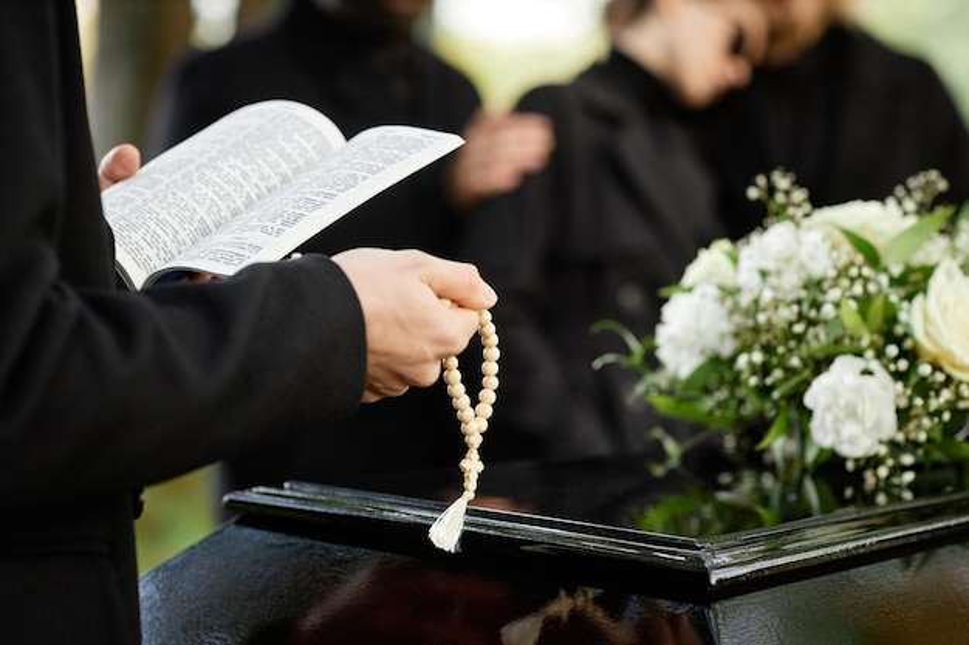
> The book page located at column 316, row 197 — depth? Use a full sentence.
In camera coordinates, the book page located at column 316, row 197 has a depth of 4.1 ft.
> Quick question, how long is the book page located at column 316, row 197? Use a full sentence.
The longest visible dimension of the book page located at column 316, row 197 is 0.6 ft.
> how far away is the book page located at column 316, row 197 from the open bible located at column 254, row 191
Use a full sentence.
A string stretched from the open bible located at column 254, row 191 to the book page located at column 316, row 197 would measure 0.4 ft.
